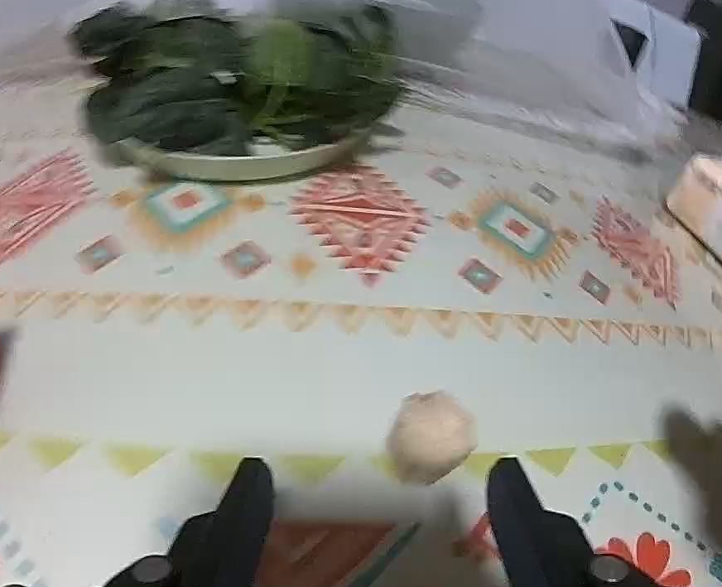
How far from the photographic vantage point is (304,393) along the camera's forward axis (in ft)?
0.606

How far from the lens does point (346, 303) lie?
0.723 ft

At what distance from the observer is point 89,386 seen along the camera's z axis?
0.556 ft

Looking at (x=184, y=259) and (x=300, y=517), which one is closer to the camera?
(x=300, y=517)

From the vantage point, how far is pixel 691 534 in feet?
0.529

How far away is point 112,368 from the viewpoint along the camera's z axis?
17.7cm

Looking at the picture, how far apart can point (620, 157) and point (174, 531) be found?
1.459 feet

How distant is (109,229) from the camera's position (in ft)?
0.753

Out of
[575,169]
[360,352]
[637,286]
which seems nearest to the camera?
[360,352]

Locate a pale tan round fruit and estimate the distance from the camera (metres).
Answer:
(433,436), 0.154 metres

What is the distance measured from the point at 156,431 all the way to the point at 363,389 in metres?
0.078

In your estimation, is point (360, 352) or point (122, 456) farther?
point (360, 352)

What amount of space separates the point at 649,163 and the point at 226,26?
0.383 metres

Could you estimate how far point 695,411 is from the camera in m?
0.210

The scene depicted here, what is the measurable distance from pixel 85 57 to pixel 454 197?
0.247 meters

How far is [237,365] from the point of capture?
188 mm

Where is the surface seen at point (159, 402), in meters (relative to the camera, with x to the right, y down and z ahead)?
(-0.073, 0.038, 0.171)

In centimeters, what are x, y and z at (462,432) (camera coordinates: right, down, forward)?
(3.3, 4.5, 15.7)
